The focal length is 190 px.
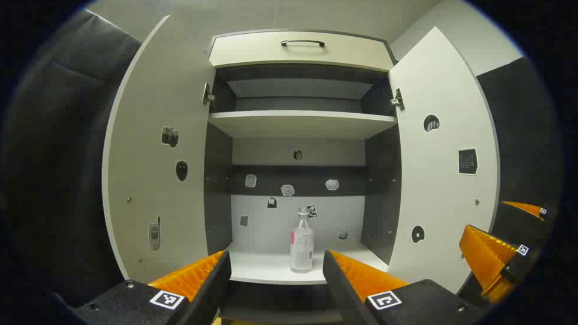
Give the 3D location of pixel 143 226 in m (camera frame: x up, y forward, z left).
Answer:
(-0.096, 0.185, 0.194)

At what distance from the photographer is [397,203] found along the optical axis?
40.5cm

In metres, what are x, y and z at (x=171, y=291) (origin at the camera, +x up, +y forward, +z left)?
(-0.080, 0.065, 0.064)

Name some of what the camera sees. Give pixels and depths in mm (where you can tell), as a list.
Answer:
- small clear bottle (302, 242)
- dark handle (321, 44): 412 mm

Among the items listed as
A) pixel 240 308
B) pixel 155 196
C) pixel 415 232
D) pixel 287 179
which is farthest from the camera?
pixel 287 179

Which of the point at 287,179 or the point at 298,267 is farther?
the point at 287,179

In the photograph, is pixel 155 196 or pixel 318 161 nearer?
pixel 155 196

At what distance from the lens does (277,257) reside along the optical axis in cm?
51.6

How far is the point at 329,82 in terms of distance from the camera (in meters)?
0.538

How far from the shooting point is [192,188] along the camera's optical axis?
0.339 meters

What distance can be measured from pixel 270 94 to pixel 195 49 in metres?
0.374

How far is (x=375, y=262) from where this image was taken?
42.2 centimetres

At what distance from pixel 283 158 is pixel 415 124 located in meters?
0.443

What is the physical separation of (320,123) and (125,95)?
16.80 inches

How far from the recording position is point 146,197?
7.94 inches

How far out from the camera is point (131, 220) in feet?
0.536

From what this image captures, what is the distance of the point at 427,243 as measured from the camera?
0.822ft

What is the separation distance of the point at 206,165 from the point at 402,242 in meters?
0.506
